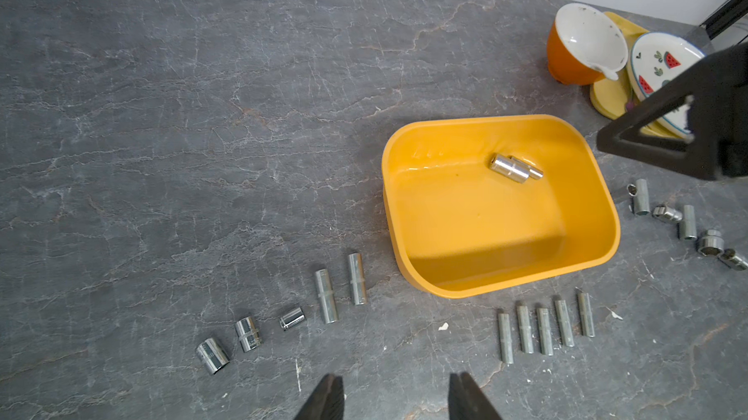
Is the thin socket at (321, 275) less than 30 centimetres away from the gripper tips or not?
=> Yes.
Tell me whether the jaws would still fall short of the silver socket at (211, 353) once pushed 8 centimetres along their axis.
=> Yes.
Quick one: lateral offset from the jaws to the silver socket at (211, 353)?
=> 15.3 centimetres to the left.
